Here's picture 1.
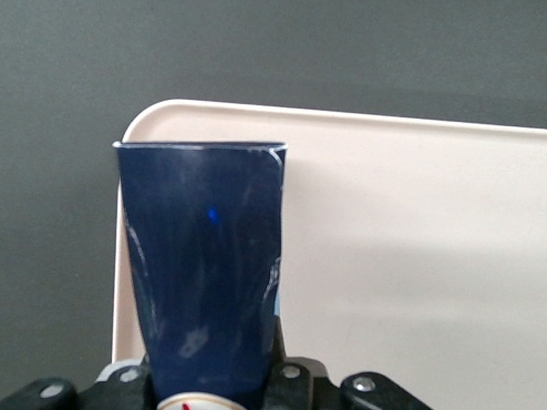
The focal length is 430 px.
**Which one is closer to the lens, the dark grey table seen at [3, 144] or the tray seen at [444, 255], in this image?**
The dark grey table.

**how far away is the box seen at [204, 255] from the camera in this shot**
10.8 cm.

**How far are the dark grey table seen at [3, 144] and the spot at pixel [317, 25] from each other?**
20.1 cm.

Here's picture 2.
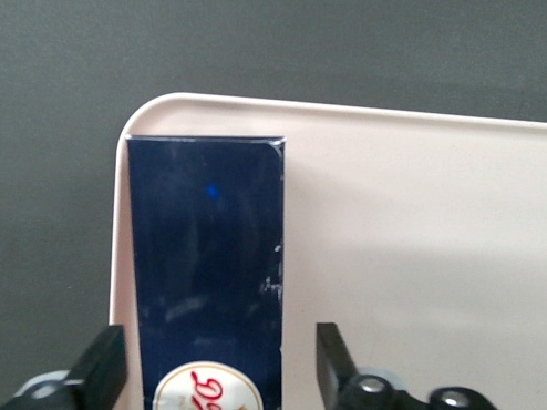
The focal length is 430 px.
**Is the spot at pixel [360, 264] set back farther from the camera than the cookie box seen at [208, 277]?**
Yes.

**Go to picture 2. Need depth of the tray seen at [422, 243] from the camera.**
24.4 cm.

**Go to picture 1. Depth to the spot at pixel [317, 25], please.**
25.7 cm.

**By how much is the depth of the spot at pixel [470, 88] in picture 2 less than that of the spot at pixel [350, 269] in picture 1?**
3.8 cm.

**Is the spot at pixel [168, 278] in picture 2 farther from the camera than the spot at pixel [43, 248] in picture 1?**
No.

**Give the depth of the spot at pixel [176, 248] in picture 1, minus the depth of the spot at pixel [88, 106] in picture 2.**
-11.4 cm.

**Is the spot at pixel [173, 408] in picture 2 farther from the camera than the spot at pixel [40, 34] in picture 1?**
No.

